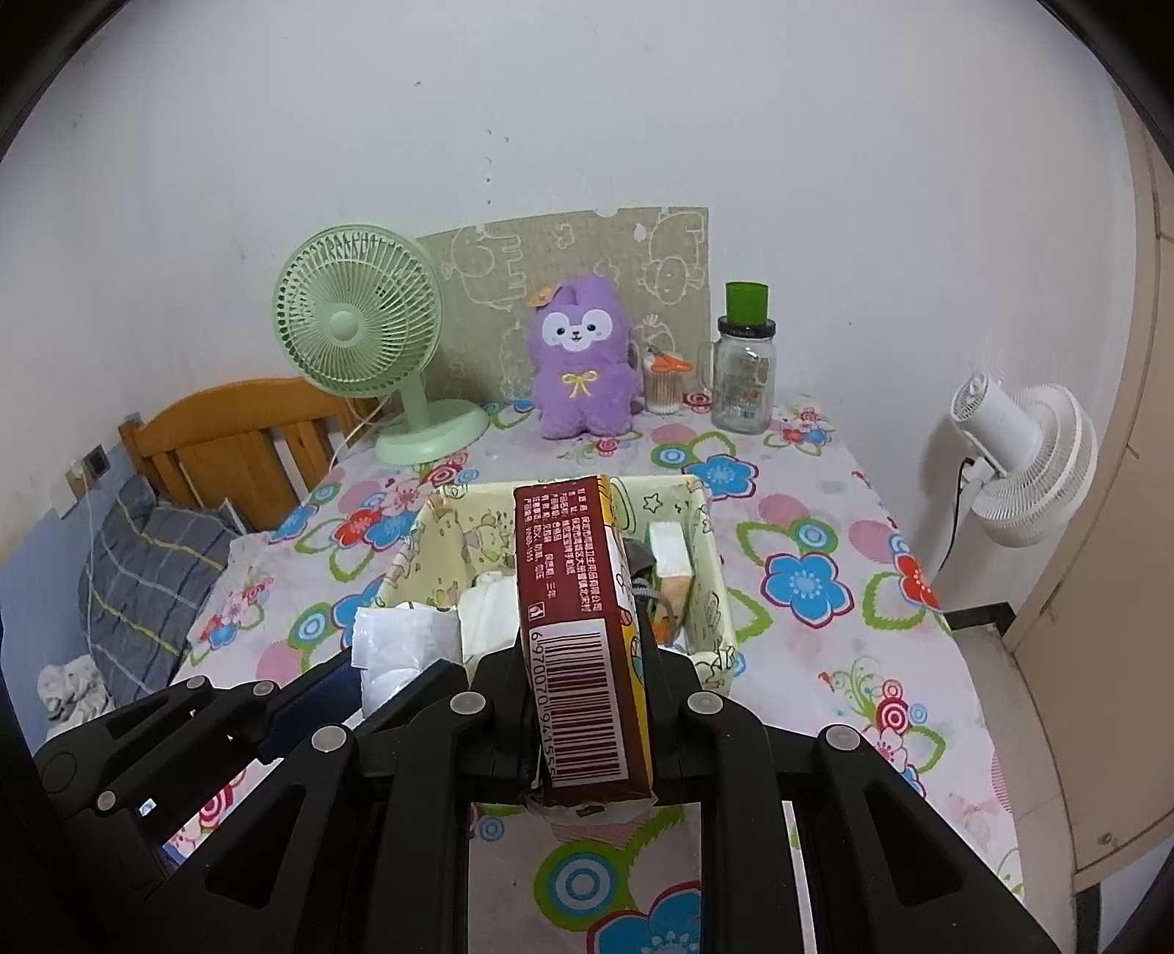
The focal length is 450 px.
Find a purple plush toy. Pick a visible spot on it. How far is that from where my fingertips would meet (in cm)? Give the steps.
Where the fingertips would meet: pixel (587, 627), depth ≈ 12.9 cm
Purple plush toy: pixel (585, 379), depth ≈ 54.3 cm
Forward = object depth − fingertip depth = 54.3 − 12.9 = 41.4 cm
Right of the fingertips ≈ 0.1 cm
Down from the fingertips ≈ -18.9 cm
Distance = √(forward² + right² + down²) = √(41.4² + 0.1² + (-18.9)²) = 45.5 cm
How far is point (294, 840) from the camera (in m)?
0.040
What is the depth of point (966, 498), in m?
0.540
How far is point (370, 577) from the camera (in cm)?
40.0
